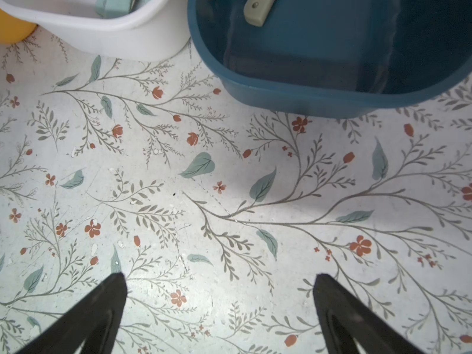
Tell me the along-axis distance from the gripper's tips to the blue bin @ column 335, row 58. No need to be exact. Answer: approximately 13 centimeters
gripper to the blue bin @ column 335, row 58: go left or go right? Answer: right
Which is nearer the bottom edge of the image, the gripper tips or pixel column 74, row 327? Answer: pixel column 74, row 327
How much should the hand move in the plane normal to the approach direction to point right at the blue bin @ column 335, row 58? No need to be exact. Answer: 10 centimeters to the right, then 9 centimeters up
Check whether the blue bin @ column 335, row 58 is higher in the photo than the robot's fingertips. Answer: yes
